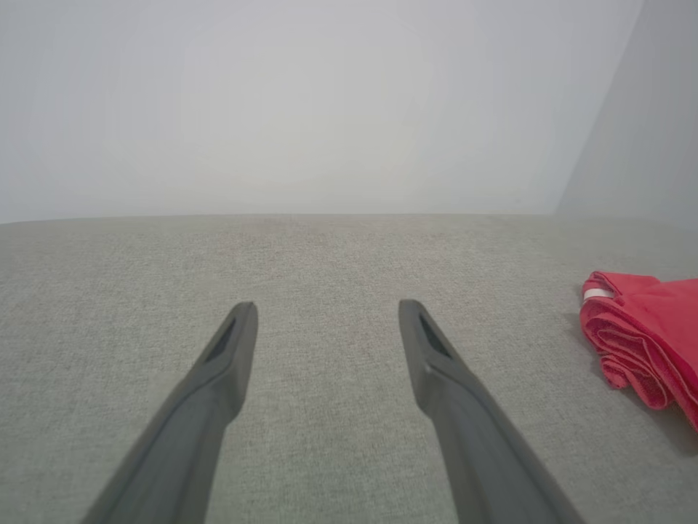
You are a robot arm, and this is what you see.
1. In terms of distance to the camera, which is greater: the point at 199,209 or the point at 375,348?
A. the point at 375,348
B. the point at 199,209
B. the point at 199,209
2. Relative to the point at 480,237, how far back does the point at 438,54 sit?
A. 0.077 m
B. 0.041 m
C. 0.146 m
C. 0.146 m
3. Report the depth value at the point at 478,131.
A. 0.643 m
B. 0.362 m
A. 0.643 m
4. What's the distance between the point at 375,348 and the point at 438,54?
A. 0.511 m
B. 0.226 m
C. 0.150 m
D. 0.340 m
A. 0.511 m
